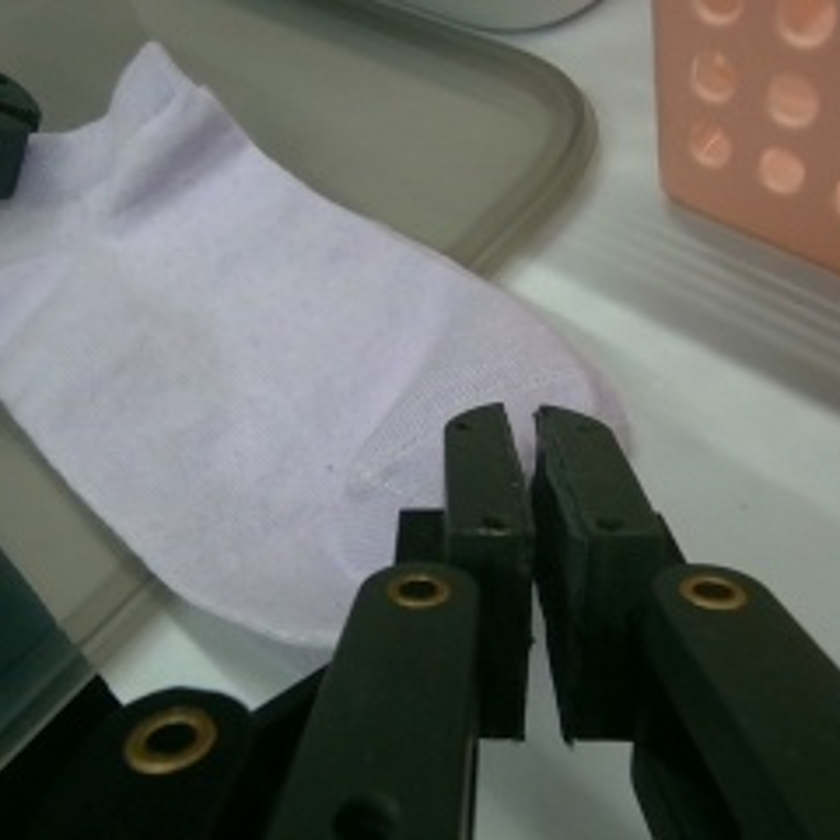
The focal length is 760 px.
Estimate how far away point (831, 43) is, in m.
0.11
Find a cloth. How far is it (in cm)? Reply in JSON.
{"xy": [232, 351], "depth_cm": 14.9}
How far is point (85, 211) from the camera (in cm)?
17.8
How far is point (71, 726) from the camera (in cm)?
13.5
